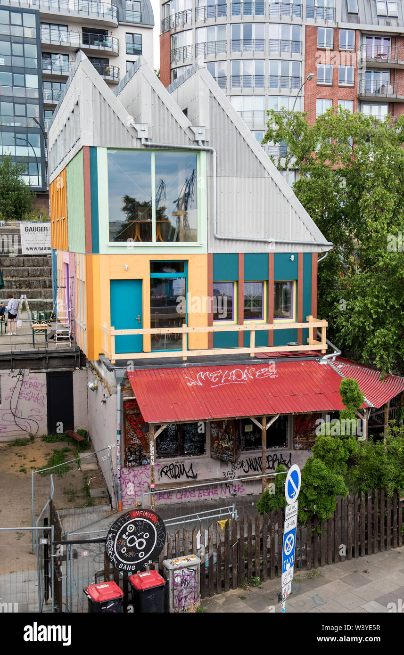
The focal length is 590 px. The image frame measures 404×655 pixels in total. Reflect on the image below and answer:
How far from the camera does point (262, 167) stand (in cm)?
1791

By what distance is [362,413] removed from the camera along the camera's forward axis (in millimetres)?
15766

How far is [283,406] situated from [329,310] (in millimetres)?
6133

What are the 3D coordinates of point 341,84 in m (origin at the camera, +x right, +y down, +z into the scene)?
(11.71, -20.50, 49.97)

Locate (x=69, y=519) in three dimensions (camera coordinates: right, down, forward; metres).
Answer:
(-3.22, 4.67, 14.39)

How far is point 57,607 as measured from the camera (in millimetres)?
10461

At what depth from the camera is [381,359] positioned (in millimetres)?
17406

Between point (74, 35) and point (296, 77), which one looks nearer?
point (296, 77)

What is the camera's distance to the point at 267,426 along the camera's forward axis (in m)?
14.5

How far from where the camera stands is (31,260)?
38938mm

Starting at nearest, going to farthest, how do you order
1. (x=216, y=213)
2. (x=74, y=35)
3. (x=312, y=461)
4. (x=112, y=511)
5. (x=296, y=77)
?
(x=312, y=461) → (x=112, y=511) → (x=216, y=213) → (x=296, y=77) → (x=74, y=35)

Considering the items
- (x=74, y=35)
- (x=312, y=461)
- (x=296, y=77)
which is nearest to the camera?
(x=312, y=461)

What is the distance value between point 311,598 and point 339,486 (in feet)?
7.03

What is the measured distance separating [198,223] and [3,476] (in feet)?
31.4

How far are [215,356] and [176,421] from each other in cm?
413

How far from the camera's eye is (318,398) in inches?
594

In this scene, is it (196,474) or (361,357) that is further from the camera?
(361,357)

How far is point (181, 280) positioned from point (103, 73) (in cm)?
5459

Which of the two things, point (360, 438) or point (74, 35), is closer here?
point (360, 438)

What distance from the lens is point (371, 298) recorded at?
17.5 m

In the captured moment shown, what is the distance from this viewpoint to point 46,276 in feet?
125

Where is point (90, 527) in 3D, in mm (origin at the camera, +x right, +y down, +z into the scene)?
(-2574, 4610, 13672)
